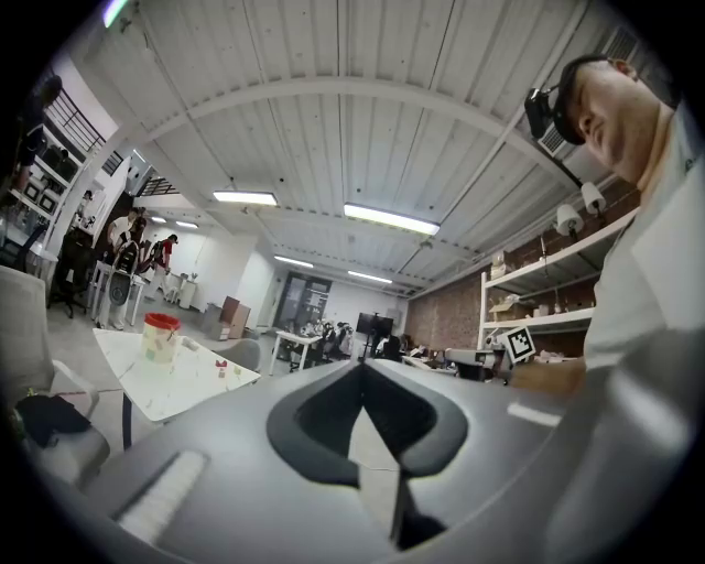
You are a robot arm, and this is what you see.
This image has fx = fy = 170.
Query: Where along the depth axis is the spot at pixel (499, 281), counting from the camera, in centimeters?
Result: 132.2
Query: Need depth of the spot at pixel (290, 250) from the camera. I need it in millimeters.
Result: 4896
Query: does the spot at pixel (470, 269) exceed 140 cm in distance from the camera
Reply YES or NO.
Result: YES
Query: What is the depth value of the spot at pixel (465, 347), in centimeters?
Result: 240.3
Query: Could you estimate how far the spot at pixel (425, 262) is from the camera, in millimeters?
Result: 3704
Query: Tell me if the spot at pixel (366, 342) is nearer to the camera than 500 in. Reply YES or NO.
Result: YES
